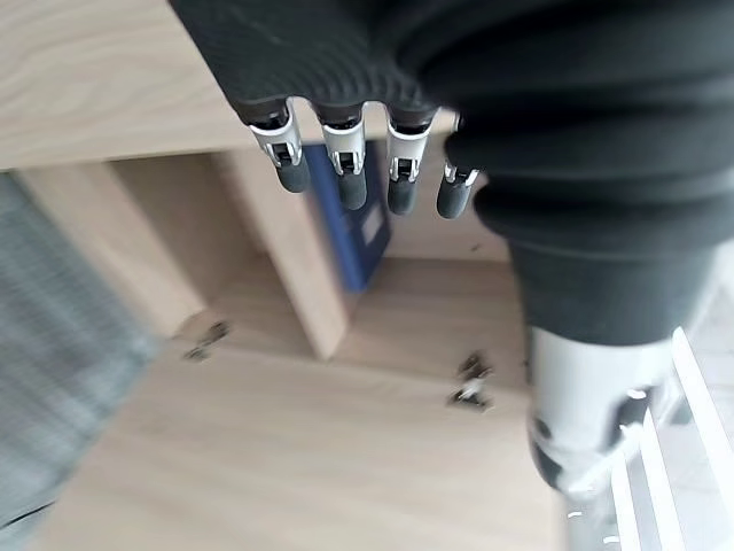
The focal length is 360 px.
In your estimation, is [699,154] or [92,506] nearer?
[699,154]

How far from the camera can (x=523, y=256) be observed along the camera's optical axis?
0.207 ft

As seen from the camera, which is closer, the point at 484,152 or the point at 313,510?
the point at 484,152

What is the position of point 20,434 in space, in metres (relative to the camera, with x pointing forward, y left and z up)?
(0.581, 0.585, -0.228)

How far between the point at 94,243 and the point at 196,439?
386 mm

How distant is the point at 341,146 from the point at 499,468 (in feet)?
1.49

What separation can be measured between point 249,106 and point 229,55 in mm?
34

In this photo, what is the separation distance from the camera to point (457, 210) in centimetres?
17.1

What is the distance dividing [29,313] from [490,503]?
757 millimetres

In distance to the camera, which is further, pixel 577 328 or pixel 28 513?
pixel 28 513

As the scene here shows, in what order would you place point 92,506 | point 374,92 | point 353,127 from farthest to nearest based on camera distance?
point 92,506 > point 353,127 > point 374,92

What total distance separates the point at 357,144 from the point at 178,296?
72.1 cm

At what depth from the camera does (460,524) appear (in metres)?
0.44

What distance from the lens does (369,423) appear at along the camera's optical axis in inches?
21.17

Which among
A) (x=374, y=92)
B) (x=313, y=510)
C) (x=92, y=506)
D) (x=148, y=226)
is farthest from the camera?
(x=148, y=226)

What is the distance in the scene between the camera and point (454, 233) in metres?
0.76

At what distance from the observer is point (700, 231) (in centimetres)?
4.8

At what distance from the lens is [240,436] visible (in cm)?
57.6

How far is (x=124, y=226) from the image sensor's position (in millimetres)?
645

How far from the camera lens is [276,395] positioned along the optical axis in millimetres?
604

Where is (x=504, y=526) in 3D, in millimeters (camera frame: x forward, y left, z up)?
(425, -150, -272)

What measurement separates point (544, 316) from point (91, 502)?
0.78 metres

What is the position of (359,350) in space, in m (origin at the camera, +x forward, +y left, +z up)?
(0.624, 0.030, -0.096)
